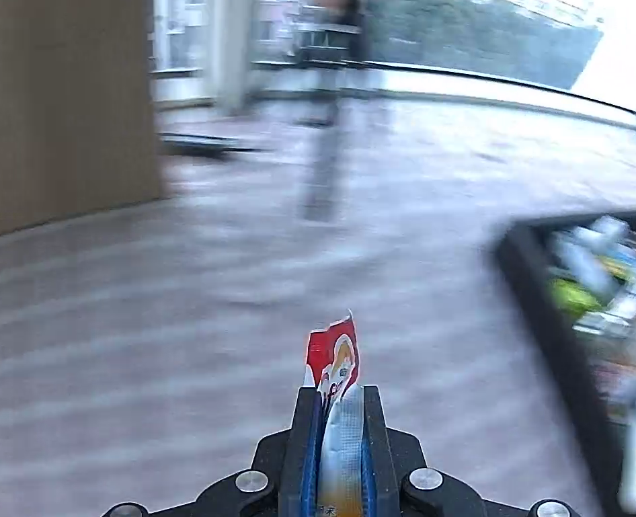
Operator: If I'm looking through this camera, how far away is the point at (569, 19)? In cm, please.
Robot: 49 cm
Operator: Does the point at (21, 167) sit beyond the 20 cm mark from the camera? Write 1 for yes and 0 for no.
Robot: 1
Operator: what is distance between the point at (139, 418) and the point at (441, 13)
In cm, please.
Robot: 55 cm
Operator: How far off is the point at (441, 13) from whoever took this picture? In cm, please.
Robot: 46 cm
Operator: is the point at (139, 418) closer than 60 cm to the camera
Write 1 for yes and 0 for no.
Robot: 1
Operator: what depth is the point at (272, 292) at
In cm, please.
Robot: 31 cm
